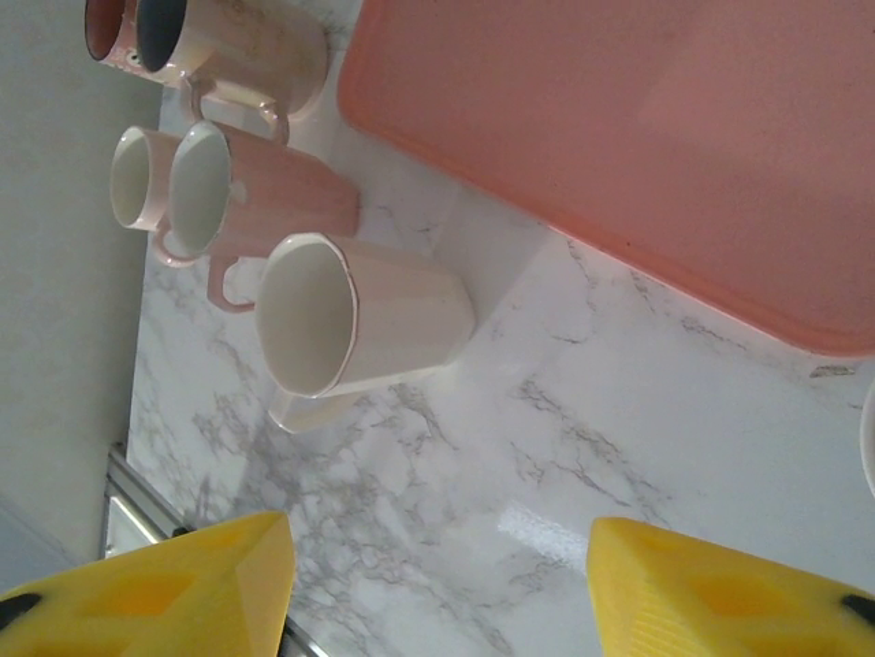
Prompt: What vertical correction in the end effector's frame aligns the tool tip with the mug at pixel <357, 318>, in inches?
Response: 1.0 in down.

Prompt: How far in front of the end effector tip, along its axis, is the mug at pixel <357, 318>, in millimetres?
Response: 158 mm.

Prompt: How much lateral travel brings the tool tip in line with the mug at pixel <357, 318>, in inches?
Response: 1.5 in to the left.

